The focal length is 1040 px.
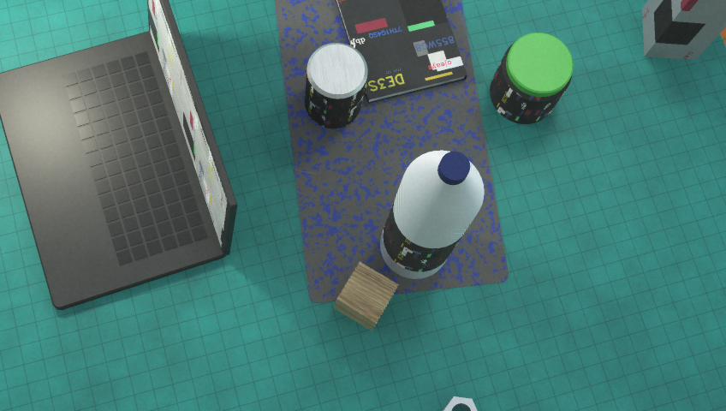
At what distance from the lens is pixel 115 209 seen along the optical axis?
1.282 metres

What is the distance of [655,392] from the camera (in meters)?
1.284

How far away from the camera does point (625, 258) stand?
52.41 inches

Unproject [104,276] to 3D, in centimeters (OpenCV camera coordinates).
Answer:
(-31.4, 8.7, 125.8)

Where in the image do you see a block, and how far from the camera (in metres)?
(365, 295), 1.232 metres

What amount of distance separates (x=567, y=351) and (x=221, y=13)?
0.631 meters

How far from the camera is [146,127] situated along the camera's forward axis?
4.319 ft

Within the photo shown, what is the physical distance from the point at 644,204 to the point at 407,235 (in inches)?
15.09

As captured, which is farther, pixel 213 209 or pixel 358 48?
pixel 358 48

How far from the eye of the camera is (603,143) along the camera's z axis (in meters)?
1.375

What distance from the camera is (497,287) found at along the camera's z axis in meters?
1.307

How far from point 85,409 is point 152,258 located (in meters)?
0.196

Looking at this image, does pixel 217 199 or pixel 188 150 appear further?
pixel 188 150

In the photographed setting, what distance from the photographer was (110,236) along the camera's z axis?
1.273 meters

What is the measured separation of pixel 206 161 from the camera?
117.1 centimetres

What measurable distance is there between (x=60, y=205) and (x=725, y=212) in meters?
0.853

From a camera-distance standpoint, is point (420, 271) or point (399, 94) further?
point (399, 94)

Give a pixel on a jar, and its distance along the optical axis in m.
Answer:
(532, 78), 1.279 m

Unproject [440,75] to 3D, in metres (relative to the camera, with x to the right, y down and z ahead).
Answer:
(0.102, -0.171, 1.366)
